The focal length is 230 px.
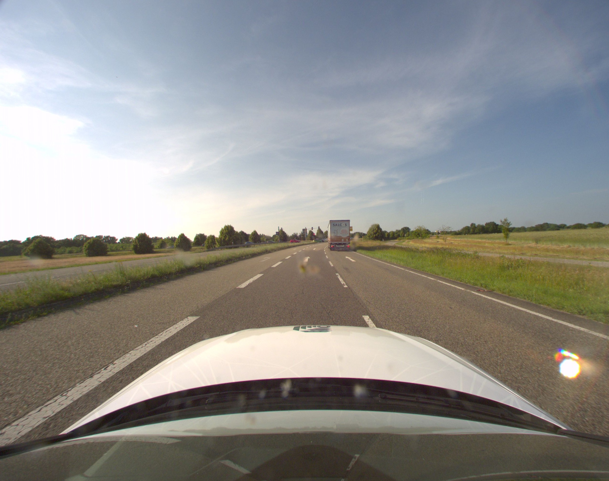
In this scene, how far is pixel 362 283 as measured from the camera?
7.77 metres

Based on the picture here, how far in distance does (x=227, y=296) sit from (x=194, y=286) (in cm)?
225

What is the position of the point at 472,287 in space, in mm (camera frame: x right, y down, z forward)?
(5125, 1486, 7133)

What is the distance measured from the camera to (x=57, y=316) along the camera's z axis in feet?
16.1

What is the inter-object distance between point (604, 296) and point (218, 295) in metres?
9.31

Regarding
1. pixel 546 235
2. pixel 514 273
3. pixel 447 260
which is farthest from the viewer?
pixel 546 235

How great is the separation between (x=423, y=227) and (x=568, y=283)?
5372 cm

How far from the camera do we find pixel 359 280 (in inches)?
334

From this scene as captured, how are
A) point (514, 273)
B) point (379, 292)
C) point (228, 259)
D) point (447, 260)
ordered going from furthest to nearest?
point (228, 259) → point (447, 260) → point (514, 273) → point (379, 292)

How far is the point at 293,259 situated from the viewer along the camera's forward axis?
61.3 ft

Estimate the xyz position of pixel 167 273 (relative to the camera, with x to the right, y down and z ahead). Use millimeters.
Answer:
(-6032, 1444, 9710)

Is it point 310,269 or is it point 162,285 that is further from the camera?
point 310,269

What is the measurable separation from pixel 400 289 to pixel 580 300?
12.2ft

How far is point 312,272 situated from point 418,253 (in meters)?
12.8

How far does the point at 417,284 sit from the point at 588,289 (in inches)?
170

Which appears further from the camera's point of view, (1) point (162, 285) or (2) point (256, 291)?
(1) point (162, 285)

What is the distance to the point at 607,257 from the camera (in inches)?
615

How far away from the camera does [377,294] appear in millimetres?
6317

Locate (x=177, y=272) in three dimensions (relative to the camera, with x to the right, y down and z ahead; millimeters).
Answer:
(-6048, 1493, 10495)

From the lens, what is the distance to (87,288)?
638 cm

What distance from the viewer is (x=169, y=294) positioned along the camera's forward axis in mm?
6745

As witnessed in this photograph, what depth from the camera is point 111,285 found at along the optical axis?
7.10 m

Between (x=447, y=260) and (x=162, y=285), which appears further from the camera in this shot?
(x=447, y=260)
